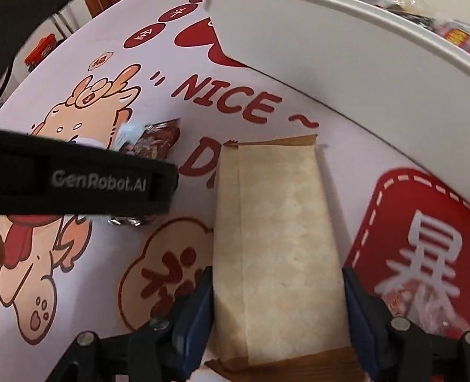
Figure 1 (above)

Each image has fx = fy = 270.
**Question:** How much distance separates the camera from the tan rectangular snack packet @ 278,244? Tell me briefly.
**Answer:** About 10.8 centimeters.

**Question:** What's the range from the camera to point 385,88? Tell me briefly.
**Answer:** 11.3 centimeters or so.

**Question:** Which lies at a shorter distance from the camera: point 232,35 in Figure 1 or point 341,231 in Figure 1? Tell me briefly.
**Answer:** The nearer one is point 341,231 in Figure 1.

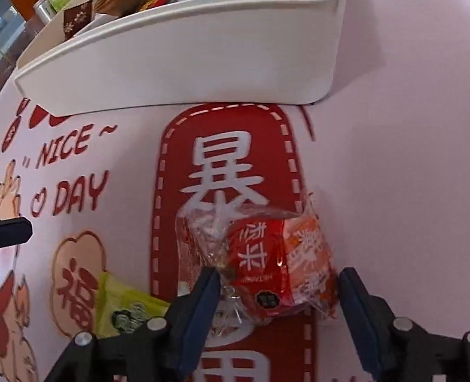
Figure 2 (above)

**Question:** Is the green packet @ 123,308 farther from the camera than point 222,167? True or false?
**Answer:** false

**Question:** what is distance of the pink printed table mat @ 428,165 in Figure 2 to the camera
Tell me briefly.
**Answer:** The pink printed table mat @ 428,165 in Figure 2 sits about 12.4 centimeters away.

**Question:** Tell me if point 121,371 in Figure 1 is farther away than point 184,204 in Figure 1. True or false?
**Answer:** false

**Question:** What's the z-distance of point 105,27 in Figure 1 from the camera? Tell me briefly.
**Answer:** I'd say 35.9 centimeters.

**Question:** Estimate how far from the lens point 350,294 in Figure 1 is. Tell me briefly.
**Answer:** The camera is 8.8 centimeters from point 350,294 in Figure 1.

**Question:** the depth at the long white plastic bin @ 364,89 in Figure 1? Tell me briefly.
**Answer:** Close to 12.6 centimeters.

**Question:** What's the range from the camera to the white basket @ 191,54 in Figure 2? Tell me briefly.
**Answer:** Estimated at 13.1 centimeters.

